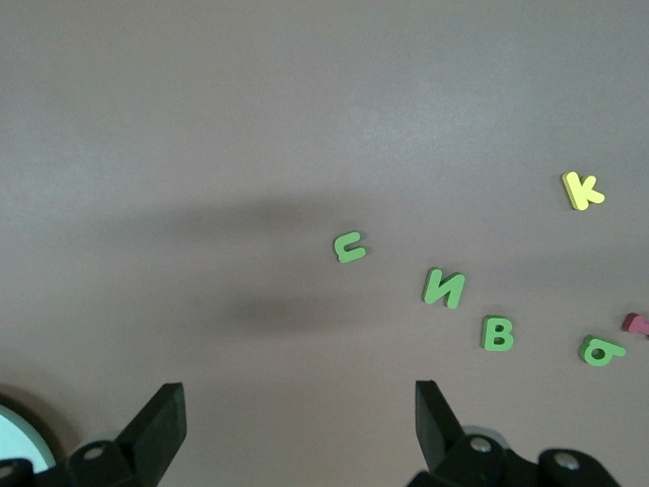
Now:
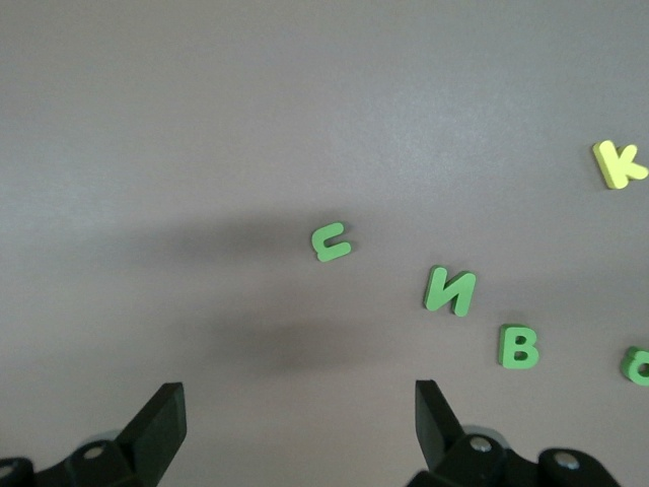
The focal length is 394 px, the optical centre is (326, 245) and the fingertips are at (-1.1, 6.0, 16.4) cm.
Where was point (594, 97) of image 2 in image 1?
[564, 136]
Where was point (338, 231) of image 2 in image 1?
[355, 239]
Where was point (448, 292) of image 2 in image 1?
[442, 289]
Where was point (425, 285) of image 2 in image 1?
[424, 283]
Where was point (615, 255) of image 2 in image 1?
[576, 262]
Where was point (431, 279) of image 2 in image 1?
[429, 278]
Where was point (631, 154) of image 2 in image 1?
[591, 183]
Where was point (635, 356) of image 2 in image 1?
[590, 343]
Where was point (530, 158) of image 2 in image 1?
[511, 183]
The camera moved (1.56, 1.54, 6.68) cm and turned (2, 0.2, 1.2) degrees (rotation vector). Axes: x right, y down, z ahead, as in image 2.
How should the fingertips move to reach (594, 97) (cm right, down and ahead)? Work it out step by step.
Same point in image 1: (564, 136)
Lens distortion: small
Without the rotation = (564, 136) rotated by (-2, -0.2, -1.2) degrees = (558, 146)
Disparity in y = 146 - 97 = 49 px
Pixels from centre = 146 - 245 = -99 px
Depth = (focal length * move down - pixels from centre * move ahead) / disparity = (394 * 1.54 - (-99) * 6.68) / 49 = (606.76 - (-661.32)) / 49 = 1268.08 / 49 = 25.9 cm
Right of the camera ~ 17.9 cm
Down from the camera ~ -9.8 cm
Offset = (right, down, depth) - fingertips = (17.9, -9.8, 25.9) - (-1.1, 6.0, 16.4) = (19.0, -15.8, 9.5) cm
Would the fingertips close on that exact spot? no
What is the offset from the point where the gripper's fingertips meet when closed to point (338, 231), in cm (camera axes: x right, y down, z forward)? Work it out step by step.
Same point in image 1: (355, 239)
Lens distortion: small
Without the rotation = (355, 239) rotated by (-2, -0.2, -1.2) degrees = (354, 252)
Disparity in y = 252 - 231 = 21 px
Pixels from centre = 252 - 245 = 7 px
Depth = (focal length * move down - pixels from centre * move ahead) / disparity = (394 * 1.54 - 7 * 6.68) / 21 = (606.76 - 46.76) / 21 = 560 / 21 = 26.7 cm
Right of the camera = (x - centre x) * depth / focal length = (338 - 326) * 26.7 / 394 = 0.8 cm
Down from the camera = (y - centre y) * depth / focal length = (231 - 245) * 26.7 / 394 = -0.9 cm
Offset = (right, down, depth) - fingertips = (0.8, -0.9, 26.7) - (-1.1, 6.0, 16.4) = (1.9, -6.9, 10.3) cm
Would the fingertips close on that exact spot? no
